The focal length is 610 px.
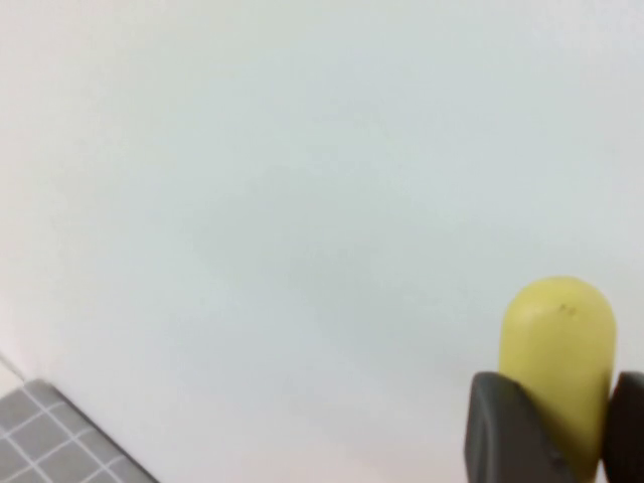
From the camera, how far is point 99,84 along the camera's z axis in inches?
15.46

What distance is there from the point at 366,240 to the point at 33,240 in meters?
0.358

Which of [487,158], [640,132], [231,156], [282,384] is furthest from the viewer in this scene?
[282,384]

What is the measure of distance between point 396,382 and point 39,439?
0.401 metres

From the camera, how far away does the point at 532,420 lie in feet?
0.314

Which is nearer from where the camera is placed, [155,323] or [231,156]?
[231,156]

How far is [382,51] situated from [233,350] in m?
0.221

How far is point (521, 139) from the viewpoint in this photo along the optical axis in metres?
0.229

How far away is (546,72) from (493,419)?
0.158 meters

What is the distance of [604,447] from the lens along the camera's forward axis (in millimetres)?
118

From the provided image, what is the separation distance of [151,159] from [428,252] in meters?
0.198

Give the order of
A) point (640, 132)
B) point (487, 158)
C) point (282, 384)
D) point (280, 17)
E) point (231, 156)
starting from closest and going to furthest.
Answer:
point (640, 132) → point (487, 158) → point (280, 17) → point (231, 156) → point (282, 384)

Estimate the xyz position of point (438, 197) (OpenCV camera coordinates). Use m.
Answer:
(0.051, -0.025, 0.262)

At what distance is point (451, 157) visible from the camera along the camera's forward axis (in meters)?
0.252

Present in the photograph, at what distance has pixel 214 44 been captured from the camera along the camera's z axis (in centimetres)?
31.5

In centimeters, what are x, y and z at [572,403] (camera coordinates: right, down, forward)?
(4.7, 2.7, 11.4)

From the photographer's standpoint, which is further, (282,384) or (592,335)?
(282,384)

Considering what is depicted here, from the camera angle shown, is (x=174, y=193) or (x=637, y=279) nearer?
(x=637, y=279)

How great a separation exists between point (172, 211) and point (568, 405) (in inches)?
12.29

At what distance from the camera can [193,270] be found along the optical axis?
39.5 centimetres

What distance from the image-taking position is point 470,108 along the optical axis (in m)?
0.238

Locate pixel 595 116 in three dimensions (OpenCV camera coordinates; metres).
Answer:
(0.094, -0.048, 0.210)

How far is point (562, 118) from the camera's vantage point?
0.217 metres
